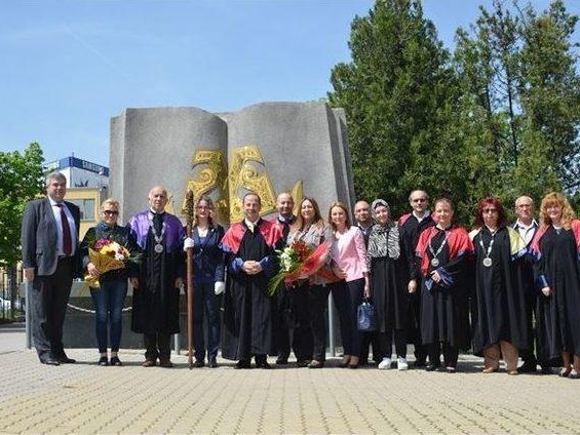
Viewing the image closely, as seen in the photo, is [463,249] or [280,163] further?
[280,163]

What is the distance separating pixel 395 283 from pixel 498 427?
155 inches

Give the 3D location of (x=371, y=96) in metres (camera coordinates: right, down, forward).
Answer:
(2.82, -4.20, 28.19)

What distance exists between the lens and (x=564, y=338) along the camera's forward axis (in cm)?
836

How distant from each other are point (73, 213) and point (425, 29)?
22.3 metres

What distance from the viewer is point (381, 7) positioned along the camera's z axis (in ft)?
96.1

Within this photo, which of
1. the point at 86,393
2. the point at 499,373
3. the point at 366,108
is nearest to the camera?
the point at 86,393

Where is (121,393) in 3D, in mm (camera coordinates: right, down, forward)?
(-1421, 1486, 6842)

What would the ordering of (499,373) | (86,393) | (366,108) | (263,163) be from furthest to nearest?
(366,108), (263,163), (499,373), (86,393)

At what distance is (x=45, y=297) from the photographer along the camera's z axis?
360 inches

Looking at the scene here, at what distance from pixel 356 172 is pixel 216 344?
19.2 m

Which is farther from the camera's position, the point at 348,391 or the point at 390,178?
the point at 390,178

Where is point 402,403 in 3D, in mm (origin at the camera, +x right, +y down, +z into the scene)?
(876, 1445, 6277)

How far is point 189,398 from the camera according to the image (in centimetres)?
656

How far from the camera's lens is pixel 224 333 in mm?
9253

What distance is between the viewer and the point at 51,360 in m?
9.10

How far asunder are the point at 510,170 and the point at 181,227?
41.5 ft

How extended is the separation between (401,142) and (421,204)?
1922cm

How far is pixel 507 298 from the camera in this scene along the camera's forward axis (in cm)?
869

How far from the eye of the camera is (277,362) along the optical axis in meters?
9.54

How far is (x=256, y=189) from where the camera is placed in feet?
38.5

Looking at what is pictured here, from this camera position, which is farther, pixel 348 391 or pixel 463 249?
pixel 463 249

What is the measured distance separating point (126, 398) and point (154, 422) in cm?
119
